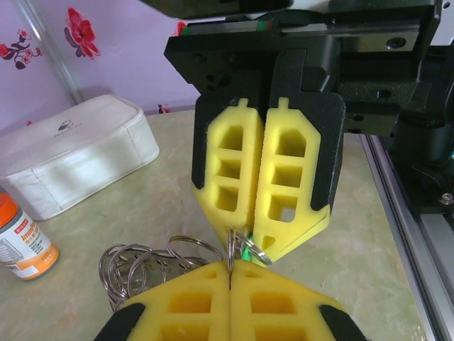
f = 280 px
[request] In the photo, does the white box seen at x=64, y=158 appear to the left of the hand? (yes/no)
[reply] Yes
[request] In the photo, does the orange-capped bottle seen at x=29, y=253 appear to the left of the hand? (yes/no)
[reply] Yes
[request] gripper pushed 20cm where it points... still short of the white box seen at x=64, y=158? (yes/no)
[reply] Yes
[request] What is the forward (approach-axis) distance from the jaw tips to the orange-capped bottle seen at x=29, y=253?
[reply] 17.2cm
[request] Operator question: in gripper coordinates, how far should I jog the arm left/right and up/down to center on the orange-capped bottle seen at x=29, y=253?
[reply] 24.6cm to the left; 18.2cm down
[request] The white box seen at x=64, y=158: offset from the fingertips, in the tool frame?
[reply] 26.5cm to the left; 12.4cm down; 31.7cm forward
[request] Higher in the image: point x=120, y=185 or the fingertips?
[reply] Point x=120, y=185
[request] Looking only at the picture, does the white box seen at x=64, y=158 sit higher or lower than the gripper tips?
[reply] Higher
